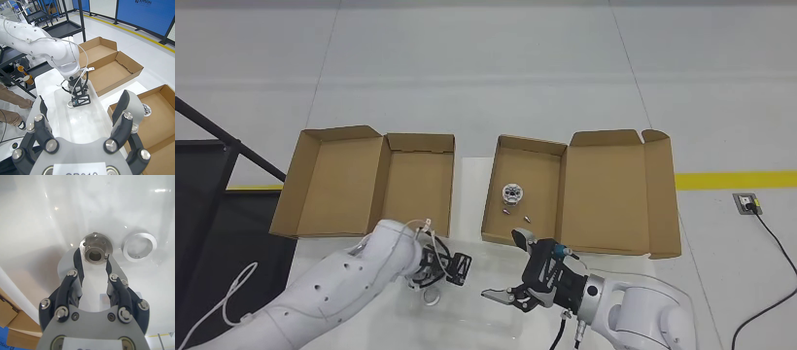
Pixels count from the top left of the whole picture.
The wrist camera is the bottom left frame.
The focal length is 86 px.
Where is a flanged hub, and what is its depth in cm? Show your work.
Pixel: (95, 242)
Edges: (86, 262), (104, 235)
Span in the image = √((104 - 86)² + (262 - 235)²) = 32 px
True span ≈ 5.1 cm
Distance from the camera = focal length · true span / span in the image = 86 · 5.1 / 32 = 13.7 cm
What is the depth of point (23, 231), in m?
0.145
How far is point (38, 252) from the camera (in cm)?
16.4
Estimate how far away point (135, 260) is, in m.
0.146
